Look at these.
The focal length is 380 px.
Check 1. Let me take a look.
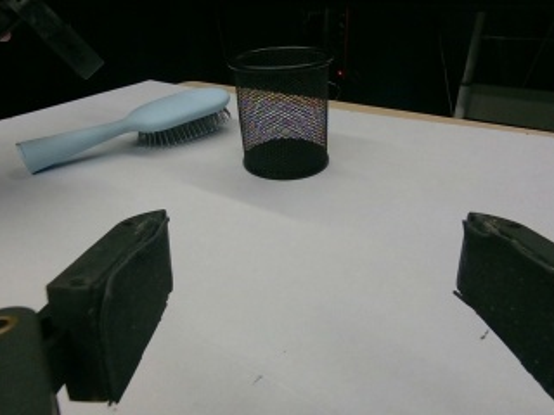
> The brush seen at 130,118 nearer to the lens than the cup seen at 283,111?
Nope.
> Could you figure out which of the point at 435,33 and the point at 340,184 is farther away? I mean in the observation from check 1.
point at 435,33
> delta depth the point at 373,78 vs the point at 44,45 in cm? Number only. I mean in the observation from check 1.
77.0
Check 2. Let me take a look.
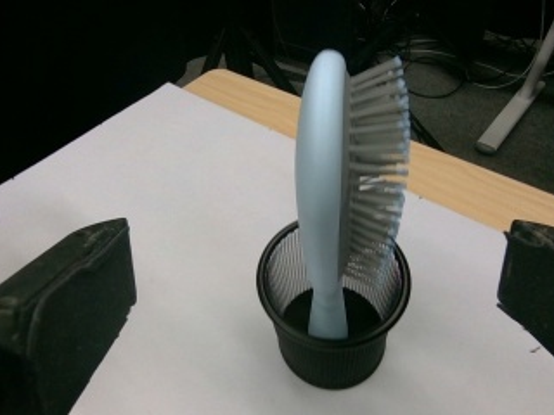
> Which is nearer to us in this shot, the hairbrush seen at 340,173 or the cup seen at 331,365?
hairbrush
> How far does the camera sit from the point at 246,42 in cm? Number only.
146.8
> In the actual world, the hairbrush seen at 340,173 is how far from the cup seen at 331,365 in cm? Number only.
14.8
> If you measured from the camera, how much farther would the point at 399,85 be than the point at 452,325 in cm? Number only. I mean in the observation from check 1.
160.8
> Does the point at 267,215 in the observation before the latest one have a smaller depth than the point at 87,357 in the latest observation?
Nope.
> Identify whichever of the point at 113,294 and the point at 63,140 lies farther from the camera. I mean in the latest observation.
point at 63,140
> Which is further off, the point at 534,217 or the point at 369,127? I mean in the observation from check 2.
point at 534,217
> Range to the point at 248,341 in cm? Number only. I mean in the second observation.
30.0
